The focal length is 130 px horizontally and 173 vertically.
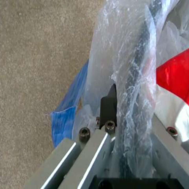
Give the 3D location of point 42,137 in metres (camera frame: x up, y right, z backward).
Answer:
(-0.088, -0.139, -0.359)

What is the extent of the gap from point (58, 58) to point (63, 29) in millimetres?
68

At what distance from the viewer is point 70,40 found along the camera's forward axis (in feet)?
1.285

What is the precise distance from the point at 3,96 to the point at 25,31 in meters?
0.144

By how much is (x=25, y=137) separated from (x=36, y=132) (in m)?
0.028

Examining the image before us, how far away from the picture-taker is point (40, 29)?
1.243 ft

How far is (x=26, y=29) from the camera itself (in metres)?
0.372

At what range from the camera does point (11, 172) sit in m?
0.340

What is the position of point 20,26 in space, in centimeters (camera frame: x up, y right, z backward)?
(14.1, -20.3, -37.0)

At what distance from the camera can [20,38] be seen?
368 mm

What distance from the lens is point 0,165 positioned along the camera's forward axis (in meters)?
0.337

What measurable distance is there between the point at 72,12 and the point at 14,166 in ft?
1.176

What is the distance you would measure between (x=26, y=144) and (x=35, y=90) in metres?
0.109

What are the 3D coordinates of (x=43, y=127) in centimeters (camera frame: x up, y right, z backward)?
(-6.7, -13.8, -36.1)

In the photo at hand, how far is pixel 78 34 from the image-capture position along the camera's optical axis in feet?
1.304

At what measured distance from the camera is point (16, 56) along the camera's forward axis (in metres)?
0.362

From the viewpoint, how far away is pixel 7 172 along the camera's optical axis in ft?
1.110

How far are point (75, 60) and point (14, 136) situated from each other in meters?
0.224
